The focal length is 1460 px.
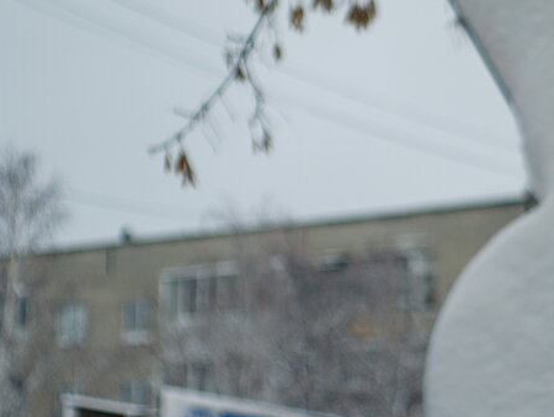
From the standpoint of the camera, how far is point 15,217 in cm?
3626

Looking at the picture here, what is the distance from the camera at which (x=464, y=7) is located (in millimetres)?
1975

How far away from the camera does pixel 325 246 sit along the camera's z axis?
48526mm

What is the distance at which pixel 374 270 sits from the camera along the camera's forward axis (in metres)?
38.7

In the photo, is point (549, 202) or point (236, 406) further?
point (236, 406)

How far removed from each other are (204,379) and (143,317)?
10.9 meters

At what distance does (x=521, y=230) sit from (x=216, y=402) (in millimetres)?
14818

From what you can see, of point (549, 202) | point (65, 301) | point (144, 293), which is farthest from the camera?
point (144, 293)

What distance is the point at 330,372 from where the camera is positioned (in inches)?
1409

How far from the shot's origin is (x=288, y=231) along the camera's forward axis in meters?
42.3

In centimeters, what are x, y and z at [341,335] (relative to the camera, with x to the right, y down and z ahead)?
(162, 315, 3646)

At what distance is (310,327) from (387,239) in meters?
10.1

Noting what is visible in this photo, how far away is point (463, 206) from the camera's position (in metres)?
46.2

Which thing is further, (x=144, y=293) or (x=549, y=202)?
(x=144, y=293)

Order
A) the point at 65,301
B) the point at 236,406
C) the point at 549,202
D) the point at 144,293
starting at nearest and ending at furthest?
1. the point at 549,202
2. the point at 236,406
3. the point at 65,301
4. the point at 144,293

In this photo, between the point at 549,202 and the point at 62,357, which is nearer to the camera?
the point at 549,202

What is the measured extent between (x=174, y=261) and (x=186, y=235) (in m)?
1.25

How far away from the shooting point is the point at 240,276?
1630 inches

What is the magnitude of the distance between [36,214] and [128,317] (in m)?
15.3

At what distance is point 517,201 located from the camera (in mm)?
45743

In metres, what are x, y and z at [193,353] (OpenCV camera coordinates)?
(-2.29, 4.02, 40.89)

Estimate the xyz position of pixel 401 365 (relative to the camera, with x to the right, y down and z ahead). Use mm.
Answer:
(2933, 3690, 34233)

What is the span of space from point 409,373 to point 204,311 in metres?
11.1
